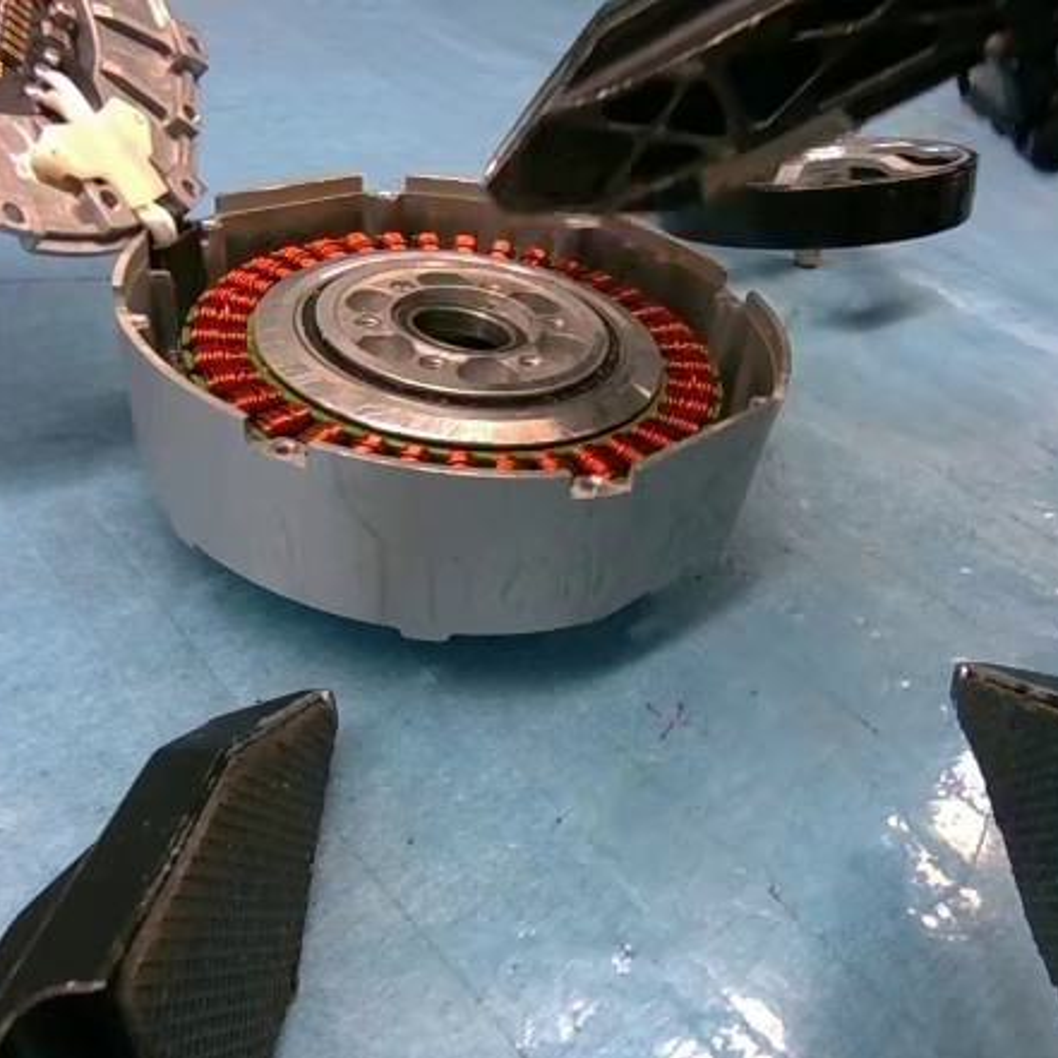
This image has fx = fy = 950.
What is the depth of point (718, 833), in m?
0.12
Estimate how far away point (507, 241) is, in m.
0.17
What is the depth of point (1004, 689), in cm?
9.4
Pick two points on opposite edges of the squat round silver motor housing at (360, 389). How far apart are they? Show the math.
True size ≈ 8.4 cm
Opposite edges: (121, 330), (749, 485)
Size in pixels = √((749 - 121)² + (485 - 330)²) = 647 px
